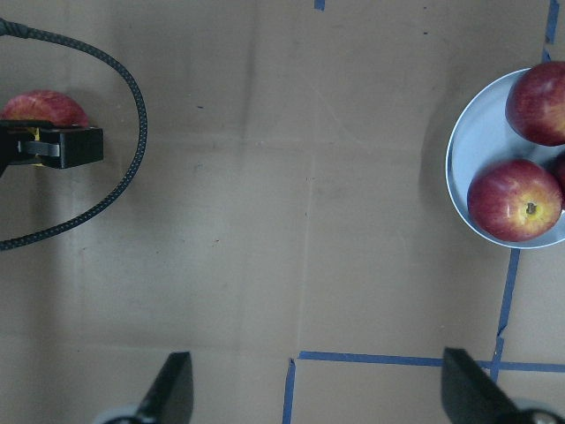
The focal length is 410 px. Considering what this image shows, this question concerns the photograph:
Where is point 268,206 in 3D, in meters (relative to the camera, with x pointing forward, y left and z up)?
(0.437, 0.016, 0.008)

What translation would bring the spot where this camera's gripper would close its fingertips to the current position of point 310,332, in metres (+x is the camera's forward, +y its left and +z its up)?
(0.301, -0.018, -0.077)

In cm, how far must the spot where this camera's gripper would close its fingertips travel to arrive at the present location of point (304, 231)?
28.4

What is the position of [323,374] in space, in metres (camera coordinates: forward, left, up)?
(0.471, -0.046, -0.186)

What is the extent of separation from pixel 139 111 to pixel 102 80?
0.046 m

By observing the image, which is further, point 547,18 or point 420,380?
point 420,380

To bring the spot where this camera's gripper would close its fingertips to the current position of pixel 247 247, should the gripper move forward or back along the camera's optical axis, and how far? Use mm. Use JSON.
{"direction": "forward", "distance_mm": 284}

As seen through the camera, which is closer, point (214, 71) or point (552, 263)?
point (214, 71)

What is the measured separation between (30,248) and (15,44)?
0.209 meters

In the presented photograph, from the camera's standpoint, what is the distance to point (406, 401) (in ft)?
1.567

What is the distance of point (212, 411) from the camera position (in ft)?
1.567

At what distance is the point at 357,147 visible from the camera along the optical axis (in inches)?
16.80

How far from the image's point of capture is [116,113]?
0.418m

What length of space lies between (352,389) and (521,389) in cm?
19.8

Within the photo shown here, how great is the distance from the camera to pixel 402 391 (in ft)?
1.559

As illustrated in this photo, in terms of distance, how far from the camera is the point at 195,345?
46.3 centimetres

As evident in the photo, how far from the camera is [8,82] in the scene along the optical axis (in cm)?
41.2

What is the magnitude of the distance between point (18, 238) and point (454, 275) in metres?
0.471

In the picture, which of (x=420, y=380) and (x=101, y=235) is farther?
(x=420, y=380)

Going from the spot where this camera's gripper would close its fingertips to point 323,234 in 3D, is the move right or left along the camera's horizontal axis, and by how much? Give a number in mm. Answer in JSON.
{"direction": "right", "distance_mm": 31}

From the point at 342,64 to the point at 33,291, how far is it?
0.410 metres

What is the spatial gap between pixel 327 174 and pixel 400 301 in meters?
0.164

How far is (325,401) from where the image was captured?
477 millimetres

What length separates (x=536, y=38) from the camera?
0.410 m

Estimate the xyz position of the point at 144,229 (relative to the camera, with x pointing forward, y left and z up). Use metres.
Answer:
(0.439, 0.149, -0.017)
